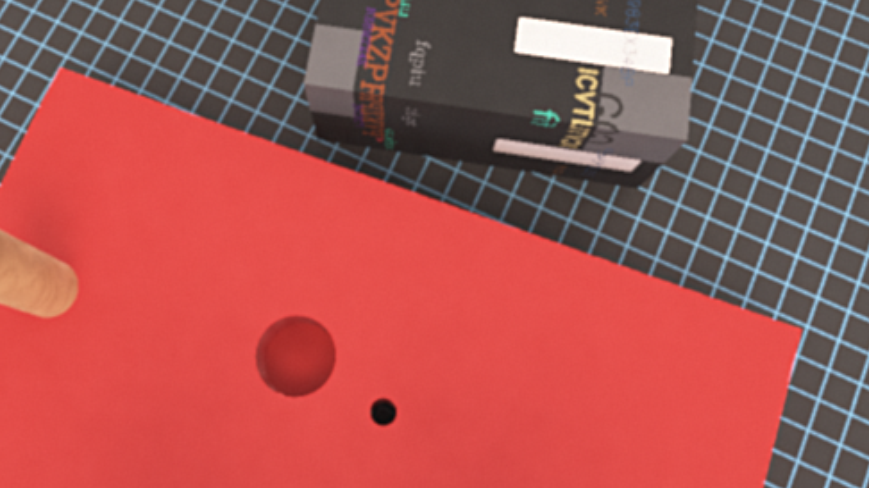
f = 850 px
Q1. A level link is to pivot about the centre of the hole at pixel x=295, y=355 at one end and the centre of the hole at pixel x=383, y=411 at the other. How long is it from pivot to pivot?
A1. around 2.3 cm

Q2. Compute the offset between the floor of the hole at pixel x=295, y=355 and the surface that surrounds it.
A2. around 1.6 cm

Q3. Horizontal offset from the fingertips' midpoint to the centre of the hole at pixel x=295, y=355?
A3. around 2.8 cm

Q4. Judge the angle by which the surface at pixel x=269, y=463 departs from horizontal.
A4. around 0 degrees

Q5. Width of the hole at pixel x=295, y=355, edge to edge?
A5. around 1.8 cm

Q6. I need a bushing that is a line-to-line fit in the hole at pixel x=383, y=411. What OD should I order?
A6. around 0.6 cm

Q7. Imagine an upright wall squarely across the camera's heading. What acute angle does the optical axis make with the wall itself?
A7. around 13 degrees

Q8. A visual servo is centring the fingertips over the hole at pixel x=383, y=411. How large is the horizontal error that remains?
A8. around 2.1 cm

